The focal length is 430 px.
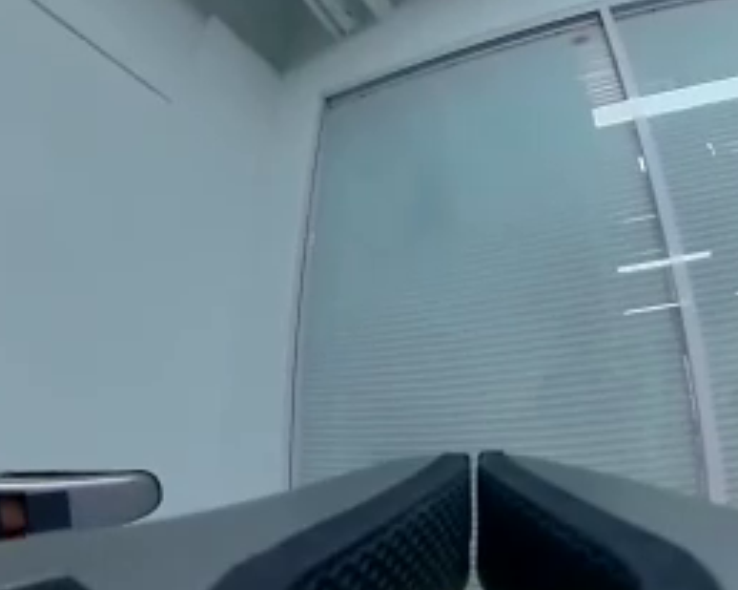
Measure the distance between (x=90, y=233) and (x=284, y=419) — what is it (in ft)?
2.403

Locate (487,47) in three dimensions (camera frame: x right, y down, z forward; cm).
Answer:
(37.0, -82.6, 125.7)

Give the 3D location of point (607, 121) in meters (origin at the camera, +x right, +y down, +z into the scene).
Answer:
(0.628, -0.463, 0.976)

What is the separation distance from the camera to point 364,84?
148.8 centimetres

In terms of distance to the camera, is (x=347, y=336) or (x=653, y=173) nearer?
(x=653, y=173)

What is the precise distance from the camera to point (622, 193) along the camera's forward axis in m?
0.916

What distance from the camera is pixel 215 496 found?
1276 mm

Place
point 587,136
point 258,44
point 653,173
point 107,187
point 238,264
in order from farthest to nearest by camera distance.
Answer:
point 258,44
point 238,264
point 107,187
point 587,136
point 653,173

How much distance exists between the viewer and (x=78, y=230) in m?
1.069

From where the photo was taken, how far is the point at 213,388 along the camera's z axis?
4.423ft

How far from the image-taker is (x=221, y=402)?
4.476 feet

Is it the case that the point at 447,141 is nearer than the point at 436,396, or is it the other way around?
the point at 436,396

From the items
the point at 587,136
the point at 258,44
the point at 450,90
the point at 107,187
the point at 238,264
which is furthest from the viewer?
the point at 258,44

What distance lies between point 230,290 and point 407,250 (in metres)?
0.628

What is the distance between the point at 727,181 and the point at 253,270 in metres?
1.447

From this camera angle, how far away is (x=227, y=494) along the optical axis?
4.285 ft

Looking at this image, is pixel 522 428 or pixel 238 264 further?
pixel 238 264

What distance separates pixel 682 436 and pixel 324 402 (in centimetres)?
91.4

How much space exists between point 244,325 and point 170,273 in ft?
0.964

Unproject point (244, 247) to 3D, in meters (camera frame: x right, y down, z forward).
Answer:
(-0.440, -0.160, 1.533)

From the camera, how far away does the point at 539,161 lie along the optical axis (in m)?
1.063

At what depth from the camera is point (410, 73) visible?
140.8 cm

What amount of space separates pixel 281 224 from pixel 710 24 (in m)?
1.522
